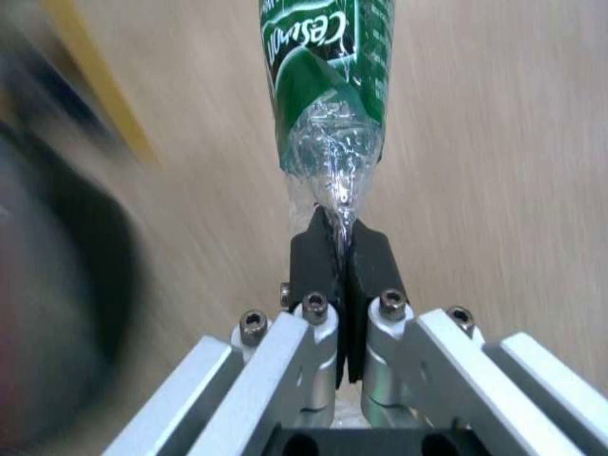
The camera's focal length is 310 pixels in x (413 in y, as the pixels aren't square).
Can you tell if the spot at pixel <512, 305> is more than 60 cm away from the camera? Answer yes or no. no
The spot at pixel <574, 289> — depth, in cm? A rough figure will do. Estimated at 33 cm.
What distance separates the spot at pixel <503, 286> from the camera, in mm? Roughly 344 mm.
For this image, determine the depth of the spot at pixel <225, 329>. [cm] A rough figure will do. Close to 35 cm.
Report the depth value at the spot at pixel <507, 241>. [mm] I'd say 367 mm.
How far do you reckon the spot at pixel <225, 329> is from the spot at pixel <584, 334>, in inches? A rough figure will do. Roughly 15 in.
